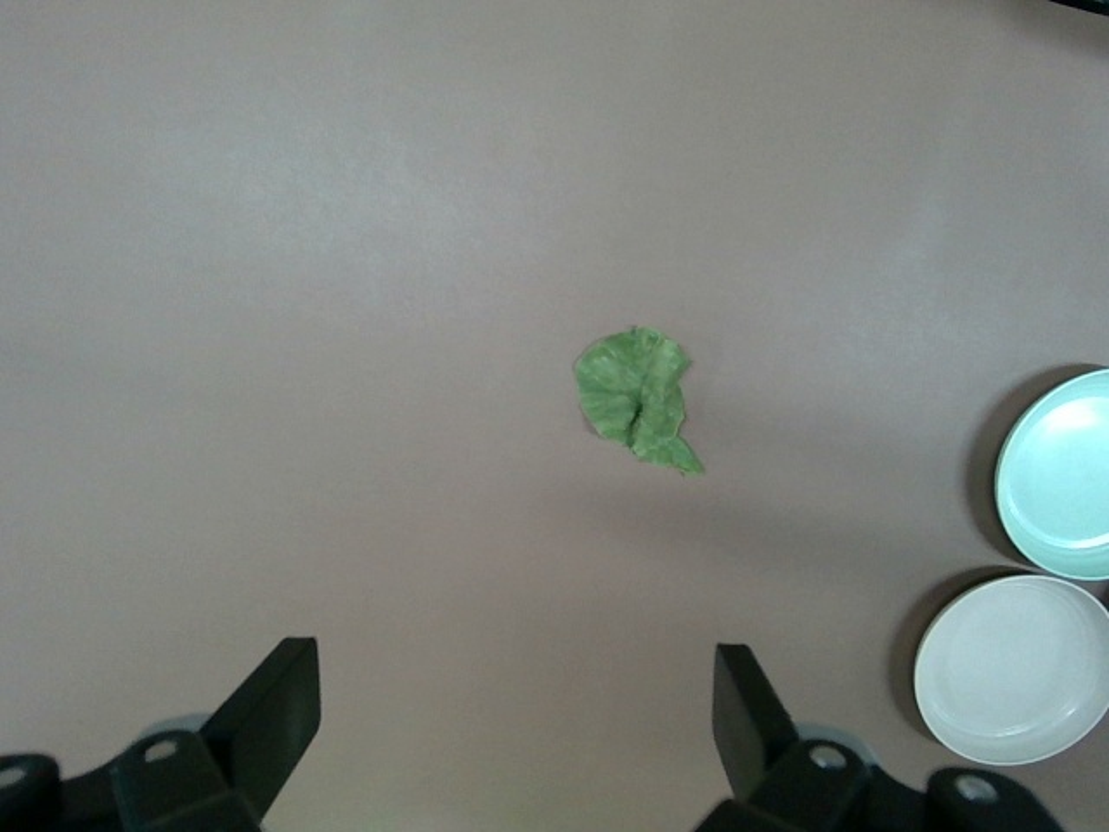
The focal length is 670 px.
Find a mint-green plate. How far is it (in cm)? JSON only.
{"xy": [1052, 467], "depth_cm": 62.1}
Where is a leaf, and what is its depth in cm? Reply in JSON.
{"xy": [629, 373], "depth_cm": 60.6}
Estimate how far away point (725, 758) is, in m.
0.142
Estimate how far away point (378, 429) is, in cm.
61.6
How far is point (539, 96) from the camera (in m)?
0.570
